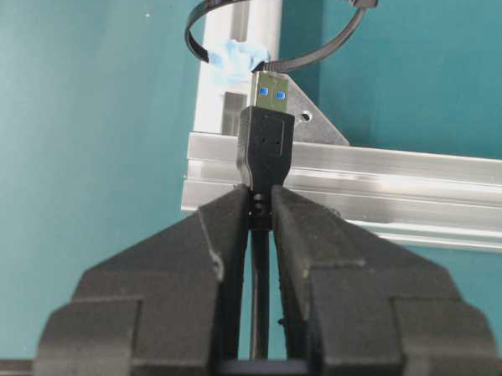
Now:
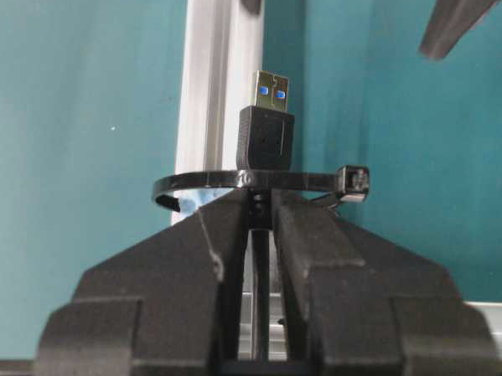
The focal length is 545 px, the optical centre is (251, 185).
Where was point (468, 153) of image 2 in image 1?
[476, 50]
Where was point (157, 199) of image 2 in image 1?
[189, 40]
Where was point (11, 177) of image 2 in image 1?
[54, 53]
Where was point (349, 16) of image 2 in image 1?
out of view
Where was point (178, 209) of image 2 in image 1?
[207, 60]
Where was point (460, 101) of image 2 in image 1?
[469, 5]
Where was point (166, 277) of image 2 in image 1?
on the gripper
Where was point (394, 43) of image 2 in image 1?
out of view
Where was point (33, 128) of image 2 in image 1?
[75, 13]
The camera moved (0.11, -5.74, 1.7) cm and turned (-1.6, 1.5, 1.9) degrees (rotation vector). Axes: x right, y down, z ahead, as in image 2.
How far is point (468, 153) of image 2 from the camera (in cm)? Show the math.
Match in image 1: (476, 50)
Lens distortion: small
Without the rotation = (476, 50) rotated by (1.6, -1.5, -1.9) degrees = (456, 28)
Parallax in y = 28 − 153 = -125 px
Pixels from centre = 28 − 185 = -157 px
Depth = (focal length × move down − pixels from centre × move ahead) / parallax = (545 × (-5.74) − (-157) × 1.7) / (-125) = (-3128.3 − (-266.9)) / (-125) = -2861.4 / (-125) = 22.9 cm
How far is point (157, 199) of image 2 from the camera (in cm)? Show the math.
Match in image 1: (189, 40)
Lens distortion: small
Without the rotation = (189, 40) rotated by (1.6, -1.5, -1.9) degrees = (169, 25)
Parallax in y = 25 − 199 = -174 px
Pixels from centre = 25 − 185 = -160 px
Depth = (focal length × move down − pixels from centre × move ahead) / parallax = (545 × (-5.74) − (-160) × 1.7) / (-174) = (-3128.3 − (-272)) / (-174) = -2856.3 / (-174) = 16.4 cm
